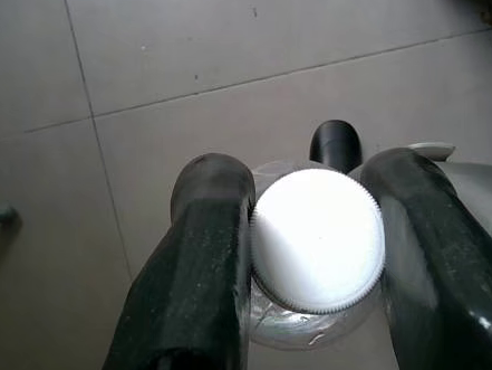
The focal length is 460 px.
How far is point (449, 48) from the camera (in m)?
0.621
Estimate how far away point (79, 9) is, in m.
0.662
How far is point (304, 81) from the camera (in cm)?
63.9
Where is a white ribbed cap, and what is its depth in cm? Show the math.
Position in the image: (317, 227)
Endpoints: (318, 169), (318, 312)
Size in pixels = 312 - 169 = 143 px
Actual size ≈ 2.8 cm
Distance = focal length × actual size / size in pixels = 460 × 2.8 / 143 = 9.0 cm
